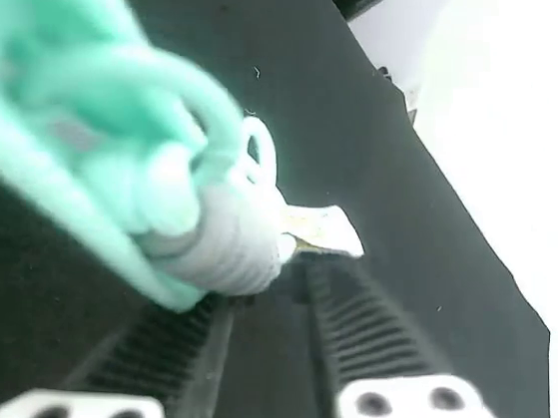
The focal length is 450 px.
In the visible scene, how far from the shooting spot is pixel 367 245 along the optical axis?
346mm

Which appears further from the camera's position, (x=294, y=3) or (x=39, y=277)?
(x=294, y=3)

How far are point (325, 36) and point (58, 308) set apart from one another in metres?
0.319

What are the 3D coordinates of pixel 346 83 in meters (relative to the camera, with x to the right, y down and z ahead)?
(0.061, -0.112, 0.400)

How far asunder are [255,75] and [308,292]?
23.4 centimetres

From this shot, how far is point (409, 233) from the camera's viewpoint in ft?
1.296

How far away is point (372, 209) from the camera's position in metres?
0.367

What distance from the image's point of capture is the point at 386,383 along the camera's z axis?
85 millimetres

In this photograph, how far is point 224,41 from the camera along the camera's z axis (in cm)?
30.4

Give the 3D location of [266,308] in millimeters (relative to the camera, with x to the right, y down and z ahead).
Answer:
(-7, 53, 243)

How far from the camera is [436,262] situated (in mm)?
411

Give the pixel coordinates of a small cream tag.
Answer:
(319,228)

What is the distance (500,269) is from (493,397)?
0.155m

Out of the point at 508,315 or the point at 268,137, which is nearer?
the point at 268,137

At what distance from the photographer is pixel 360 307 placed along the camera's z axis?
10.6cm

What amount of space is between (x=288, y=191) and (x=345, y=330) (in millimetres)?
207

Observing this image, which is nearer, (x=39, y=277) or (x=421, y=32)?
(x=39, y=277)

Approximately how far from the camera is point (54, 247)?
19.0cm
